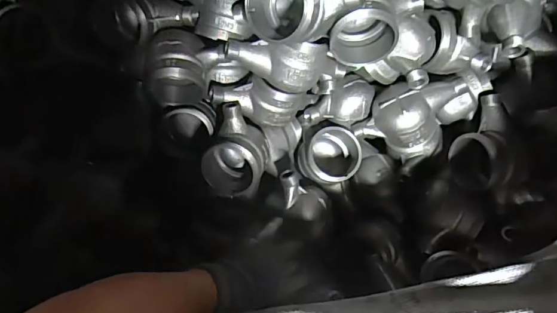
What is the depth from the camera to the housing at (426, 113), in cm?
63.4
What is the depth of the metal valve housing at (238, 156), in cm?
63.1
